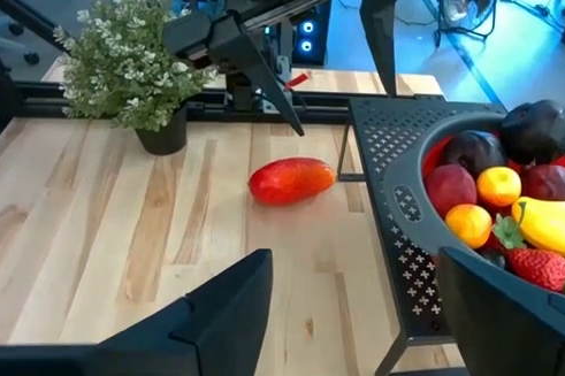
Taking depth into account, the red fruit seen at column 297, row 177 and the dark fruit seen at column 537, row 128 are twelve inches apart.
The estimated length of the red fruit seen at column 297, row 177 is five inches.
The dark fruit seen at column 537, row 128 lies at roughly twelve inches from the camera.
